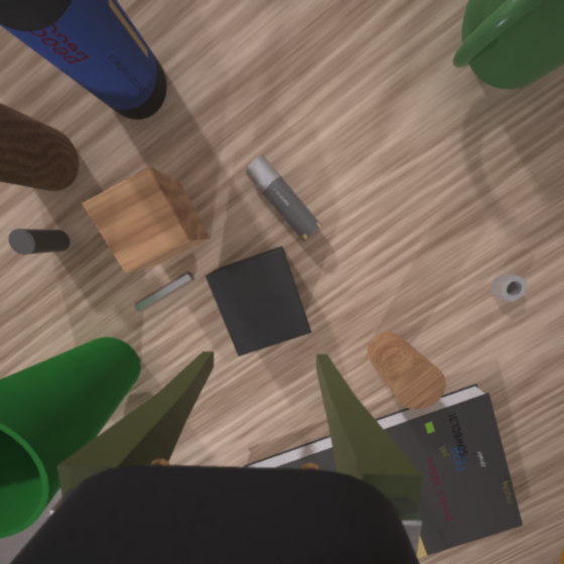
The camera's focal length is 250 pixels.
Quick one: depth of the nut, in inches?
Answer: 8.0
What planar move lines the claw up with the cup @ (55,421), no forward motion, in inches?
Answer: left: 4.2, down: 0.8
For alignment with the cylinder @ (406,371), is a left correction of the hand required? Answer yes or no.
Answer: no
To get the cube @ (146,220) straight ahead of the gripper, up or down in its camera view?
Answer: up
